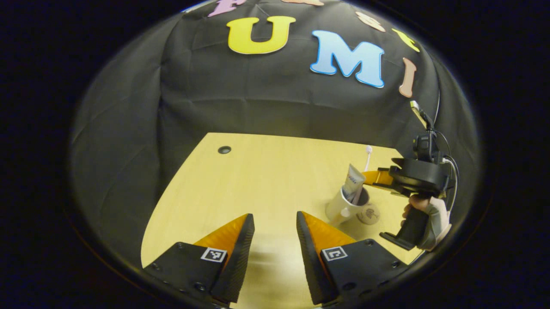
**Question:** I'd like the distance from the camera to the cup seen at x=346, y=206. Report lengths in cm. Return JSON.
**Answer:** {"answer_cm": 25.8}

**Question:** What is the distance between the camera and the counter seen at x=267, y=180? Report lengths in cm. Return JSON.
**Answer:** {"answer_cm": 42.6}

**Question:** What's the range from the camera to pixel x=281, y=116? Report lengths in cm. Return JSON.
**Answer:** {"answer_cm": 67.3}

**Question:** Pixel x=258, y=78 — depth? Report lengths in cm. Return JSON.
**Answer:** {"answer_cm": 56.3}

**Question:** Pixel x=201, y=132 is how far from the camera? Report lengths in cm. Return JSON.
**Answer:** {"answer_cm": 73.4}

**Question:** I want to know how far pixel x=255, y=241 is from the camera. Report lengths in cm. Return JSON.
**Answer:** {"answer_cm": 24.7}

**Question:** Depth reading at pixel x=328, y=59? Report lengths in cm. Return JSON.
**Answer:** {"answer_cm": 47.6}

